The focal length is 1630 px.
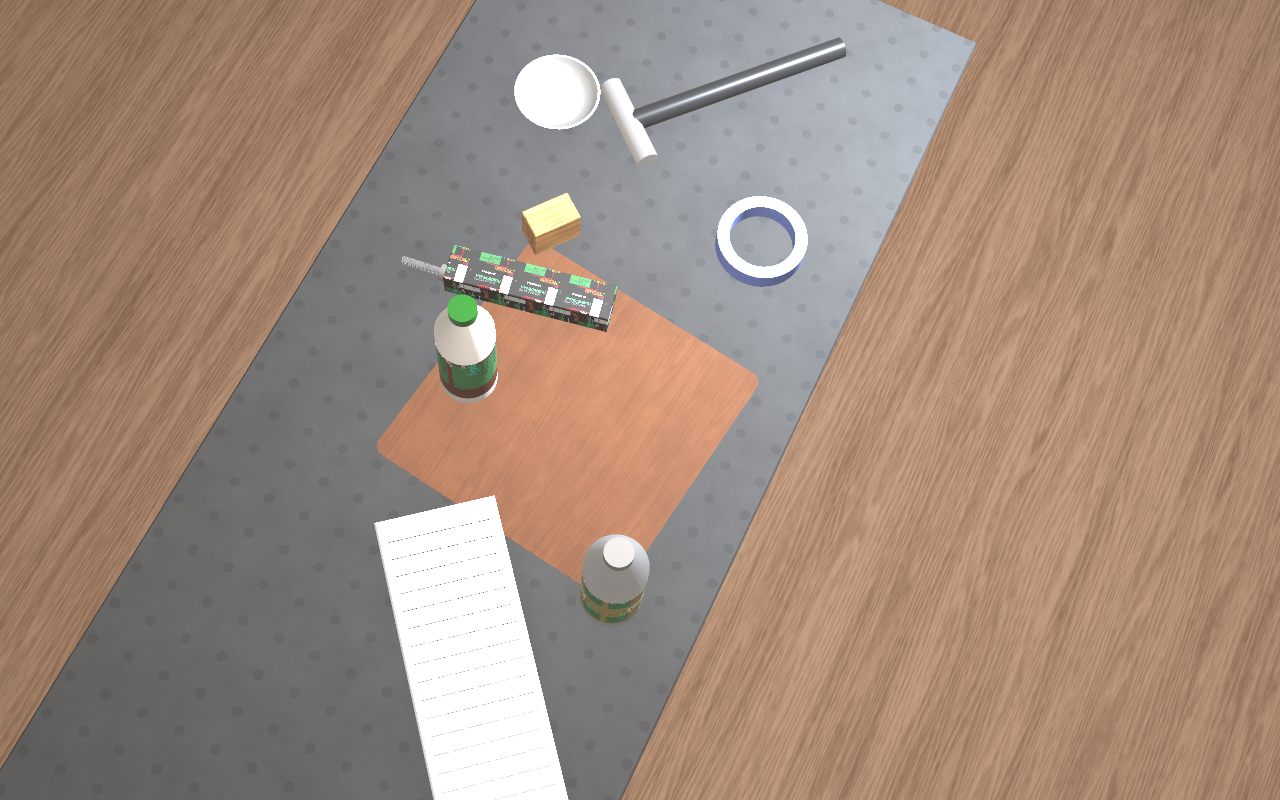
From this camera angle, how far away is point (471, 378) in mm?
1721

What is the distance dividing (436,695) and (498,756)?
89 mm

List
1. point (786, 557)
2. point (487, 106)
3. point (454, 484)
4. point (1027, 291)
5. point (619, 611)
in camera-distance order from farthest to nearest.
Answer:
point (1027, 291) > point (786, 557) > point (487, 106) > point (454, 484) > point (619, 611)

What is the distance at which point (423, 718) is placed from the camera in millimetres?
1651

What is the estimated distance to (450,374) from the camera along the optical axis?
1.720 meters

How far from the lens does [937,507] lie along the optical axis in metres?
2.641

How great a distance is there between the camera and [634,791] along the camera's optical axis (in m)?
2.451

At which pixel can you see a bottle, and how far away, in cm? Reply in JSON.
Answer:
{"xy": [466, 350], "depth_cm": 166.1}

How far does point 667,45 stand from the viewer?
1.968 metres

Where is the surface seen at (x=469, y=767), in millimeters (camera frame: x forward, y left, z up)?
(1636, 171, -369)

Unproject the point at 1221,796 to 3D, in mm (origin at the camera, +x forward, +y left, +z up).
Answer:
(2504, -893, -609)

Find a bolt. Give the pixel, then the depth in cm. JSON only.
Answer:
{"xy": [425, 267], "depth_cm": 182.9}

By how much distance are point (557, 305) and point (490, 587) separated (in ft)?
1.055

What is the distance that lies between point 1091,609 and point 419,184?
1342 mm

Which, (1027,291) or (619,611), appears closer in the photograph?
(619,611)

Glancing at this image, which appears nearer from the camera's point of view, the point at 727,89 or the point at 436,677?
the point at 436,677

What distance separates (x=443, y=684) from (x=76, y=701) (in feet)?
1.215

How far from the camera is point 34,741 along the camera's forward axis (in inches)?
64.27

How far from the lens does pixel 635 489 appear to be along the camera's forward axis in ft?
5.793
